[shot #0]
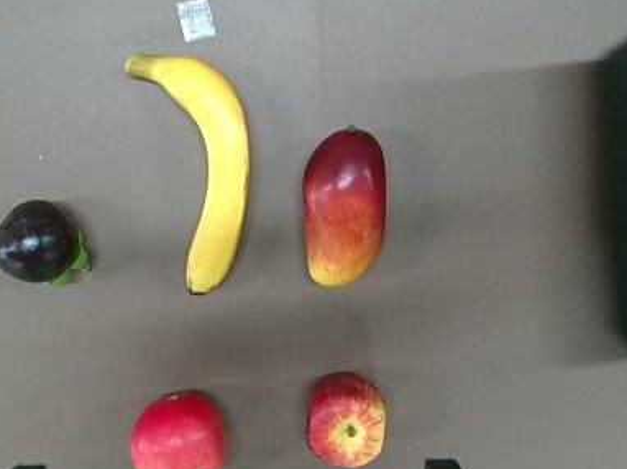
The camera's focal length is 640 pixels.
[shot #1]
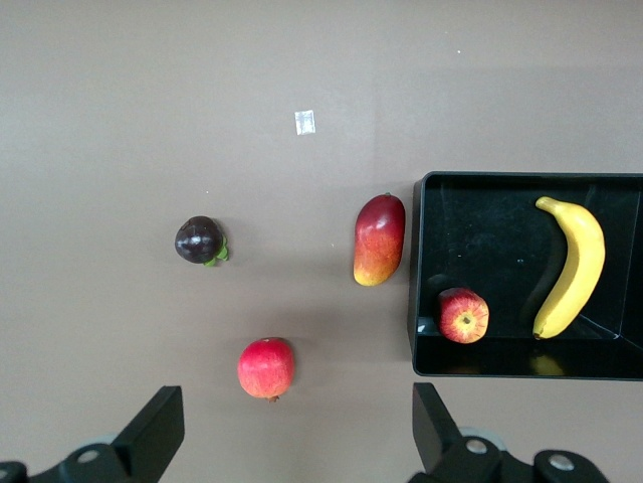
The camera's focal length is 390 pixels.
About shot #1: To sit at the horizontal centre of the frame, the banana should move left.
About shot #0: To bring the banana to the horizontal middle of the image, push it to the right.
